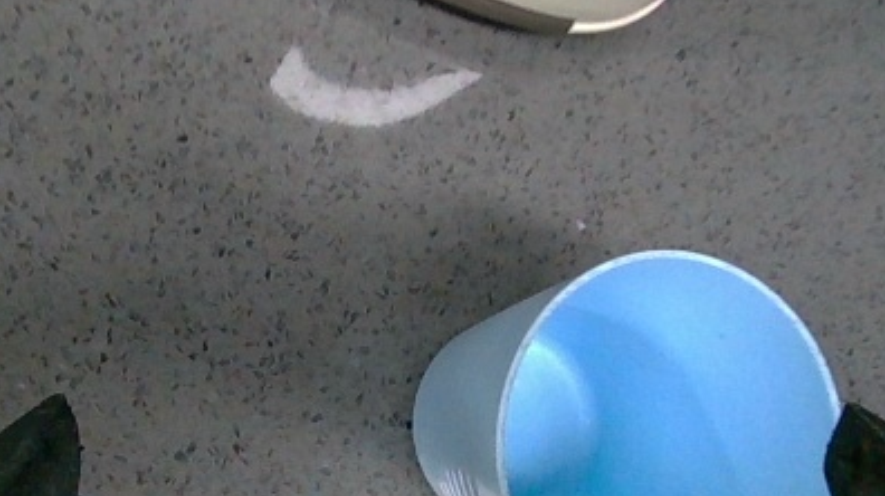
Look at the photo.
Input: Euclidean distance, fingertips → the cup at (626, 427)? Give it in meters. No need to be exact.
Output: 0.15
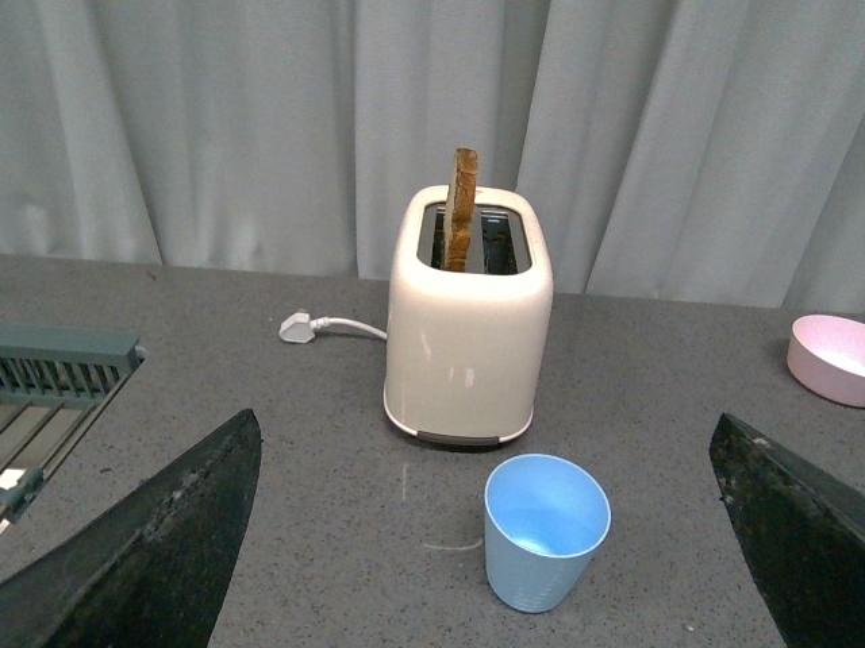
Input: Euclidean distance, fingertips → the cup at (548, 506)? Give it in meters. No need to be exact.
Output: 0.31
